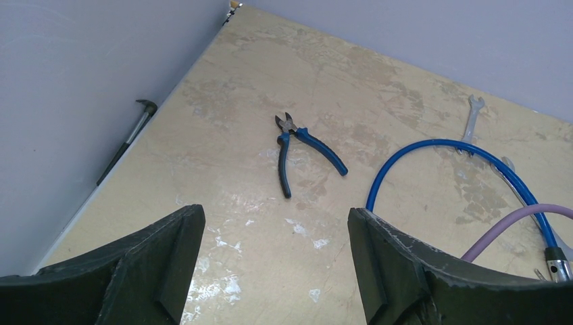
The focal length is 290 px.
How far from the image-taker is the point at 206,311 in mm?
362

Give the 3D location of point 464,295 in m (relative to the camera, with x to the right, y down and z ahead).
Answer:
(0.032, 0.024, 0.053)

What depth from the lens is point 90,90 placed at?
0.38 meters

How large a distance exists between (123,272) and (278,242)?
0.35 meters

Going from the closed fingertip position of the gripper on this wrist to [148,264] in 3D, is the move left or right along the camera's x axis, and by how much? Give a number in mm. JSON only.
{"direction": "left", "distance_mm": 37}

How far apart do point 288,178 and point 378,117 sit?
222 mm

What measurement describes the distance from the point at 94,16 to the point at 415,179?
518mm

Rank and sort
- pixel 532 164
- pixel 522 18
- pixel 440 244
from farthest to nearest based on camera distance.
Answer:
pixel 532 164
pixel 522 18
pixel 440 244

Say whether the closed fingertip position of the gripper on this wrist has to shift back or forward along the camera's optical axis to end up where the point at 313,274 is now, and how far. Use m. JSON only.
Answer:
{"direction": "forward", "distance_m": 0.254}

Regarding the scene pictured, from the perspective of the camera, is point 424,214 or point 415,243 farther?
point 424,214

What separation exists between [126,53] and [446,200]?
55.5cm

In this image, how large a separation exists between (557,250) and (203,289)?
0.54 metres

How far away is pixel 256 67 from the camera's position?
1.869 ft

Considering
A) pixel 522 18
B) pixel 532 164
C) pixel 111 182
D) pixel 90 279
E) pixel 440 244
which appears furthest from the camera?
pixel 532 164

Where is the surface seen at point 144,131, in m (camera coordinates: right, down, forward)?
(-0.237, -0.054, 0.469)

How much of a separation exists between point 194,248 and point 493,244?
50.4cm

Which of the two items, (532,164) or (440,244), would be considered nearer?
(440,244)

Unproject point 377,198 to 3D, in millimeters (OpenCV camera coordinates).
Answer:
(141, 54, 472)

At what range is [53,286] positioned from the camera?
54 millimetres

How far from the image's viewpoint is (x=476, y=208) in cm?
49.0

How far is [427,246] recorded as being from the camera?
0.304ft

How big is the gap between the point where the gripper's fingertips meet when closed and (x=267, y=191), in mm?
304

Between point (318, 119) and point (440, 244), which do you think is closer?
point (440, 244)

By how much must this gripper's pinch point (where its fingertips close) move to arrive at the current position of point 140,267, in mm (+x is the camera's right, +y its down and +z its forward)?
(-36, 6, -63)

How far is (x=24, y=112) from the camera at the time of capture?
307 mm

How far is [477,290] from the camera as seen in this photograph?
5.0 centimetres

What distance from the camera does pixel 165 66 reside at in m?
0.52
